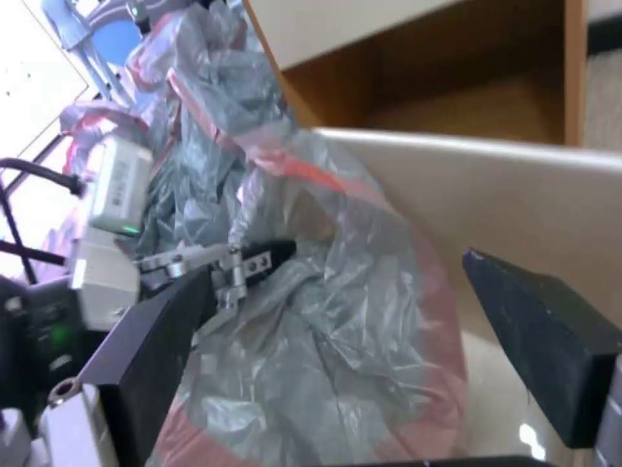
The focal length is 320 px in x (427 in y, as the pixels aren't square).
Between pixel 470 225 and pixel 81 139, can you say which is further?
pixel 81 139

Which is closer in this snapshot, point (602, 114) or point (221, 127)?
point (602, 114)

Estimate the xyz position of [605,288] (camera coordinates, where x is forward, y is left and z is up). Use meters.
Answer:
(0.233, -0.221, -0.031)

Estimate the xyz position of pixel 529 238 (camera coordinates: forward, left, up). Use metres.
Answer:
(0.246, -0.172, -0.002)

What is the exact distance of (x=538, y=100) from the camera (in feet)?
1.646

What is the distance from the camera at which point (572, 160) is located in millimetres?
199

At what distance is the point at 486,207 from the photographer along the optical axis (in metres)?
0.251

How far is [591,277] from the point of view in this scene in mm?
234

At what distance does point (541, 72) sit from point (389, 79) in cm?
31.6

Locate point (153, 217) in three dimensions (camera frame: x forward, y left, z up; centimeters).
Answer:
(89.6, 45.1, 3.6)

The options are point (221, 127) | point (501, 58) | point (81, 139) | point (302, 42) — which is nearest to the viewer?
point (302, 42)

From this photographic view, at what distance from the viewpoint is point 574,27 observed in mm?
316

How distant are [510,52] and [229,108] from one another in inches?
23.55

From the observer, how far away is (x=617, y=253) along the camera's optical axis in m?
0.213

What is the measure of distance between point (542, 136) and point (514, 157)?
329 mm

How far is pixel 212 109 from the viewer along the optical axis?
2.416ft

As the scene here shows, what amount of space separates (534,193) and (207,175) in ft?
2.503

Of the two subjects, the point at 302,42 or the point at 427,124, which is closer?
the point at 302,42

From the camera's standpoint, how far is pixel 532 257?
25.4cm

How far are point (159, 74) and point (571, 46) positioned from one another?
1074 mm

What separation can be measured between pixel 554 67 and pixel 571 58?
0.806ft

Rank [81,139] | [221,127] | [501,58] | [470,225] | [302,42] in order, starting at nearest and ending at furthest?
1. [470,225]
2. [302,42]
3. [501,58]
4. [221,127]
5. [81,139]

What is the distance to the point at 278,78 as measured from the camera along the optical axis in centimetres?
54.5
